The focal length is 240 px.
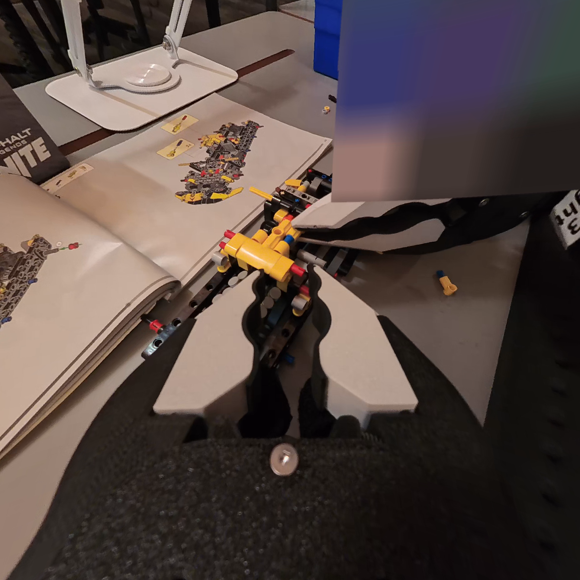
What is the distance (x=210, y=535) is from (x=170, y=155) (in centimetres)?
32.7

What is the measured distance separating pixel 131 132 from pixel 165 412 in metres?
0.361

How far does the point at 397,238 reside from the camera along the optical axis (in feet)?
0.534

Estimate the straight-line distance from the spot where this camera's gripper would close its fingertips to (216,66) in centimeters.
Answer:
43.3

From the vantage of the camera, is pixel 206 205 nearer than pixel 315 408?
No

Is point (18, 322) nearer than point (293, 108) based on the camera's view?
Yes

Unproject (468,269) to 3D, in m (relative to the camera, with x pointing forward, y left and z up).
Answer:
(0.229, -0.168, 0.020)

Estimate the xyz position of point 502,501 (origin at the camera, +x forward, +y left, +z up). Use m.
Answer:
(0.047, -0.042, -0.041)

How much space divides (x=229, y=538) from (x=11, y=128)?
13.19 inches

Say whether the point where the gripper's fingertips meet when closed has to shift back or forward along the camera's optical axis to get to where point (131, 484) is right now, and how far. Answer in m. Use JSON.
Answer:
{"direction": "back", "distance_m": 0.107}

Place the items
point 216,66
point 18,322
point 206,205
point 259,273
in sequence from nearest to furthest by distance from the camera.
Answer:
point 259,273 → point 18,322 → point 206,205 → point 216,66

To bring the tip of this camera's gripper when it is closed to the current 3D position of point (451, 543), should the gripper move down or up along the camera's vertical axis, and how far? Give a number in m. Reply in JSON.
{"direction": "down", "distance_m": 0.056}

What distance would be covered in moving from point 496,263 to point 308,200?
0.194 m

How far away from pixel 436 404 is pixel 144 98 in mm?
455

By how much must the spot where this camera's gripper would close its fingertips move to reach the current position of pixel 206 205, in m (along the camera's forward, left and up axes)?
(0.088, 0.083, 0.069)

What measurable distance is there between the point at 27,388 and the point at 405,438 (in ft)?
0.687

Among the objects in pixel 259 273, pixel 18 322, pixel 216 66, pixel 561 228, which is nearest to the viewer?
pixel 259 273

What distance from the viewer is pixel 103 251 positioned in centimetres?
18.8

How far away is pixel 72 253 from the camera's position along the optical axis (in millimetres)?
186

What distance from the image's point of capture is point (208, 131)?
304 mm

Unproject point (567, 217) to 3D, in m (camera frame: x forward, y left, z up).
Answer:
(0.142, -0.162, 0.042)

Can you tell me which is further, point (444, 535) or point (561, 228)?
point (561, 228)

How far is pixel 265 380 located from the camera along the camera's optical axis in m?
0.156

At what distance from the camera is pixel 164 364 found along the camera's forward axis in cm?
7.4

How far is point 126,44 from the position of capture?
1727 millimetres

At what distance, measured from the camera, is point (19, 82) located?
1.409 metres

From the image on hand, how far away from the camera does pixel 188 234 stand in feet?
0.725
